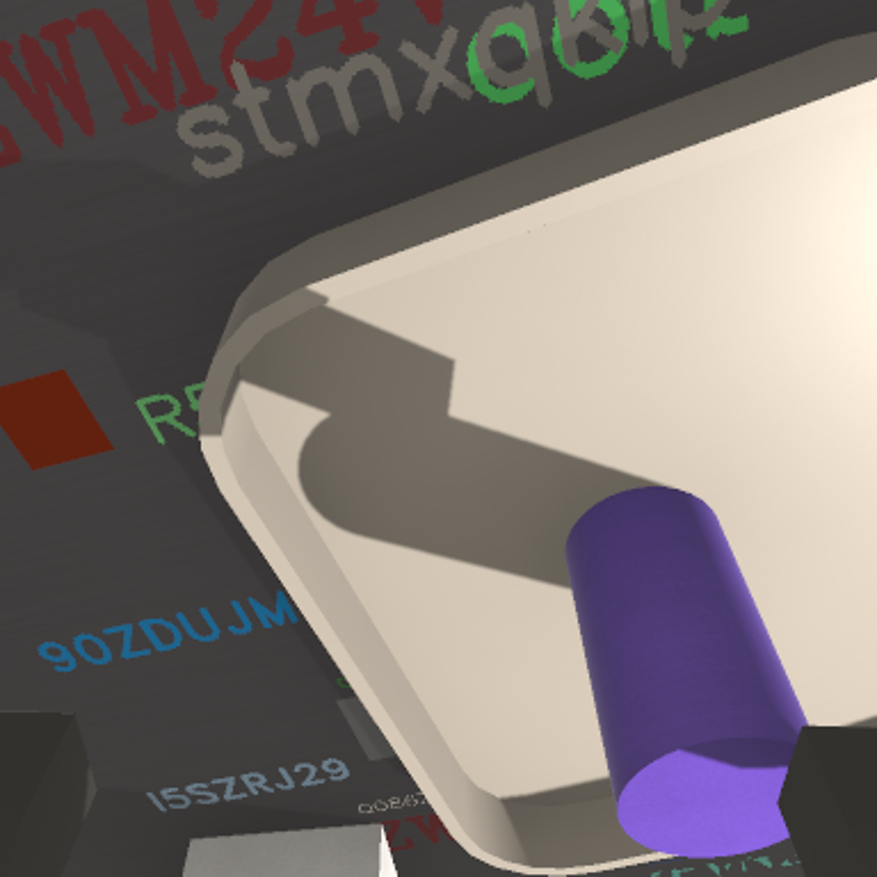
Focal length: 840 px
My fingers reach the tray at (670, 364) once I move 4 cm right, 4 cm up and 6 cm forward.
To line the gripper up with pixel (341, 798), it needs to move 3 cm left.
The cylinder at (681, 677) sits 13 cm from the camera.
